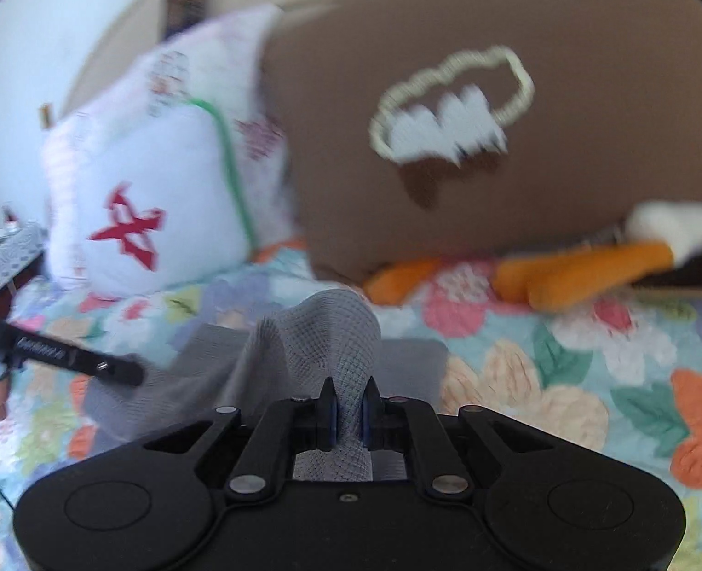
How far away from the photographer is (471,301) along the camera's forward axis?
1.005ft

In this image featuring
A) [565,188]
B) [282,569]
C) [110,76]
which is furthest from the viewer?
[110,76]

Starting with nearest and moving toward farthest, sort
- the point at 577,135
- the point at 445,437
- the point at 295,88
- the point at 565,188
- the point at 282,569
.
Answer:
the point at 282,569
the point at 445,437
the point at 577,135
the point at 565,188
the point at 295,88

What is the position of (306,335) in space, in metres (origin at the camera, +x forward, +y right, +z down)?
(0.153, -0.020, 0.023)

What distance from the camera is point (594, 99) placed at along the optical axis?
211 millimetres

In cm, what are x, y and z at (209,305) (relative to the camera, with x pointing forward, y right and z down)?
(38.1, -16.7, 2.2)

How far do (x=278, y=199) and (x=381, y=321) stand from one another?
25.0 centimetres

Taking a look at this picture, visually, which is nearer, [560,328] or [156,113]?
[560,328]

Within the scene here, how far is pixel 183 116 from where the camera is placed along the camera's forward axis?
35.5cm

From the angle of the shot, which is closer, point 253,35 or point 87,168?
point 253,35

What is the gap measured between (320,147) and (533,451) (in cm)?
33.9

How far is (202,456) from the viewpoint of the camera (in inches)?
2.42

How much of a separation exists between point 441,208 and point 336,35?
8.85 inches

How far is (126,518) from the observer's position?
0.128ft

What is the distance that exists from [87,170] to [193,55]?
25.2 centimetres

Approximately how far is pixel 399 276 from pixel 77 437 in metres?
0.391

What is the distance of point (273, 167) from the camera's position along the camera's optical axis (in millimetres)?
447

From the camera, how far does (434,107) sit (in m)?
0.266

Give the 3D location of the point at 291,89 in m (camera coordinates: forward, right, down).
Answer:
(0.348, -0.068, -0.228)

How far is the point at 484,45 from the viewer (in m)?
0.231

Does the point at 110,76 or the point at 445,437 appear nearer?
the point at 445,437

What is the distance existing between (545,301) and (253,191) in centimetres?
38.1

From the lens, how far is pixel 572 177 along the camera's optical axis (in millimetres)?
250
